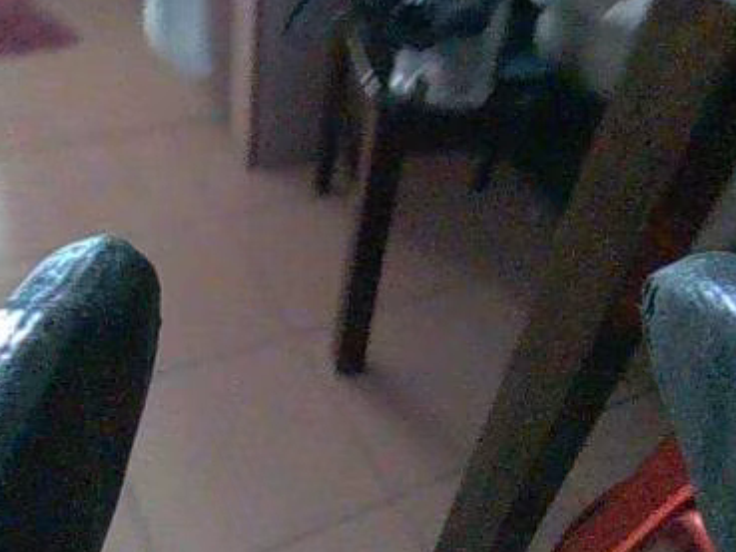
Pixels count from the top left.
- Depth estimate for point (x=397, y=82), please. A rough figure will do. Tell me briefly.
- The camera depth at point (x=397, y=82) is 80 centimeters.
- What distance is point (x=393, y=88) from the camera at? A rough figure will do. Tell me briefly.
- The image puts point (x=393, y=88) at a depth of 80 centimeters.
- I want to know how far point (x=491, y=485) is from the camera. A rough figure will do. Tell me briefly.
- The camera sees point (x=491, y=485) at a depth of 73 centimeters.
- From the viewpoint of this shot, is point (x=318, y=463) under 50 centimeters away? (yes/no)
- no
